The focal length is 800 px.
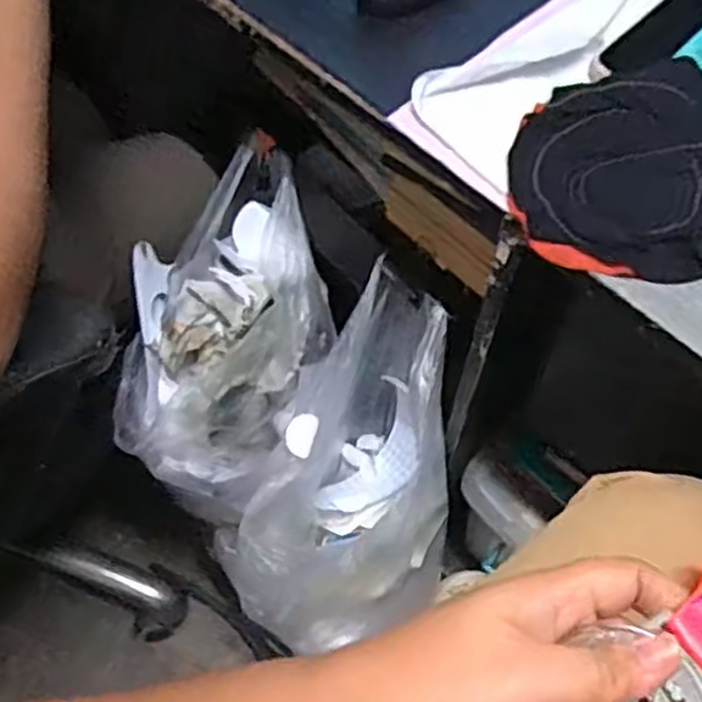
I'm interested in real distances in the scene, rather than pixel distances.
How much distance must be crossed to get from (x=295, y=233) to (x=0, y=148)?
0.32 m

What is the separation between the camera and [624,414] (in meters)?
0.76

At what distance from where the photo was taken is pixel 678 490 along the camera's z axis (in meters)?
0.54

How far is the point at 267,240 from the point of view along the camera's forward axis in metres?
0.75

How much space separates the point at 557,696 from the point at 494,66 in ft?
1.45

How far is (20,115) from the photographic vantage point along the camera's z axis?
474 mm

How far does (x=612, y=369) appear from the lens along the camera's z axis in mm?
754

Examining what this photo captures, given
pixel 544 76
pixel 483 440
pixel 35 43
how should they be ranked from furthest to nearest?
pixel 483 440 > pixel 544 76 > pixel 35 43

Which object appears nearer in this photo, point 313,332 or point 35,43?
point 35,43

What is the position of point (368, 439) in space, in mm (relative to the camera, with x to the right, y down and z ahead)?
(19, 101, 886)

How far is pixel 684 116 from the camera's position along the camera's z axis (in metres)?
0.53

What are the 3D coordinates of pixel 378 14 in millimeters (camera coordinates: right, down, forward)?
(21, -256, 640)

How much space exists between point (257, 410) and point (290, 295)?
110 mm

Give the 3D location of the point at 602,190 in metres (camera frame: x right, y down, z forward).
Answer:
(0.162, -0.101, 0.524)

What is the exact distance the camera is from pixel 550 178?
20.91 inches

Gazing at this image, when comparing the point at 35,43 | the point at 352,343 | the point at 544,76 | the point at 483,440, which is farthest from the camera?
the point at 483,440

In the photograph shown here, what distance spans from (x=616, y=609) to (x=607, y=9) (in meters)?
0.48

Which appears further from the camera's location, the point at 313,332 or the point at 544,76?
the point at 313,332

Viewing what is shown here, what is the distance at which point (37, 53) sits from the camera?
0.49 metres

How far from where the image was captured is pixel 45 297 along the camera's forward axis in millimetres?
694

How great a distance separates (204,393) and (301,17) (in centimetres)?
30.7

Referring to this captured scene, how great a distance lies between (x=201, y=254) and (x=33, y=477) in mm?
262
